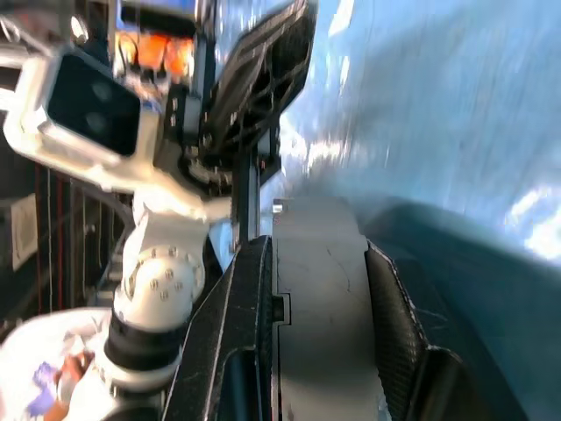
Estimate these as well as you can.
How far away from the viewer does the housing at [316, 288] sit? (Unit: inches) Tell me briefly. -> Looks like 3 in.
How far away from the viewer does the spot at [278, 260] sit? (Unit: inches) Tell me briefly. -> Looks like 3 in.
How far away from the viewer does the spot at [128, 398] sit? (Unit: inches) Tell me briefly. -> Looks like 9 in.
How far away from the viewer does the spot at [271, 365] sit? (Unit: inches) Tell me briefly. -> Looks like 3 in.
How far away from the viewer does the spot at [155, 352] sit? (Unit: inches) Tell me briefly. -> Looks like 9 in.
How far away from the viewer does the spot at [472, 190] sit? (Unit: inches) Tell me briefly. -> Looks like 4 in.
